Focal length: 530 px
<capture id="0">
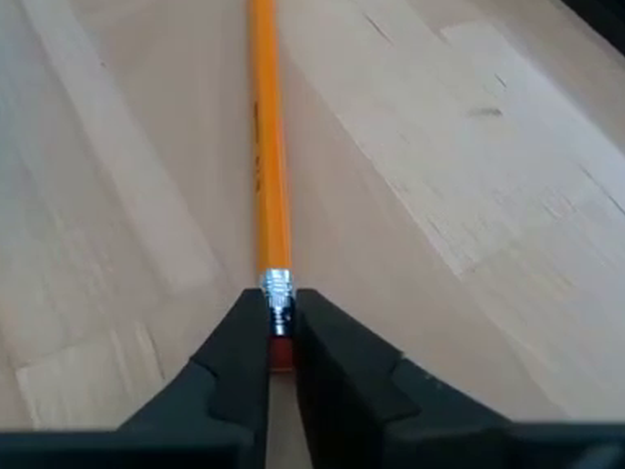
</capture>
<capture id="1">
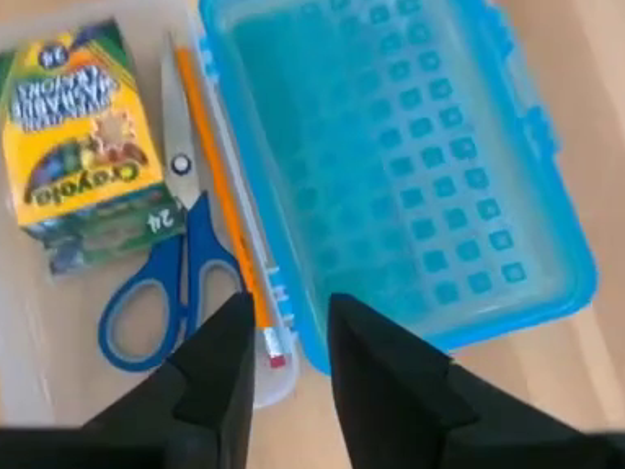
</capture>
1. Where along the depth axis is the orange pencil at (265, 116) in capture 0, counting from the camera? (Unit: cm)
13.2 centimeters
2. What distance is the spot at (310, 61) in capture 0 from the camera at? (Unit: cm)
15.2 centimeters
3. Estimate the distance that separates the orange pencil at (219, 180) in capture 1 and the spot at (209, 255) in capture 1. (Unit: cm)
4.0 centimeters
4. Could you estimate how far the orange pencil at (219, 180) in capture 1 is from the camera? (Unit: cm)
27.1 centimeters
